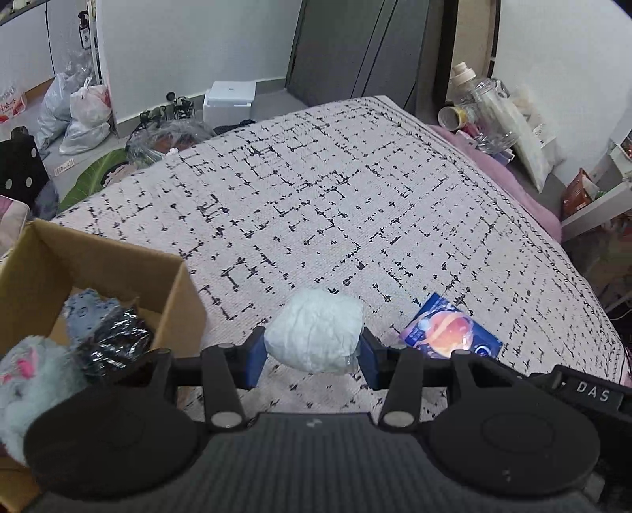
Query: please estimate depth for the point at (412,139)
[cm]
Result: 43.5 cm
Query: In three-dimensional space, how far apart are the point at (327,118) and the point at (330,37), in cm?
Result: 100.6 cm
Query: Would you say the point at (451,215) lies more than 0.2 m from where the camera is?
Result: Yes
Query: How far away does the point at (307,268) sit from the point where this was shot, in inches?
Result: 11.0 in
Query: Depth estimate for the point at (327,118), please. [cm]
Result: 42.0 cm
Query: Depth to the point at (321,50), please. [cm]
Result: 111.2 cm
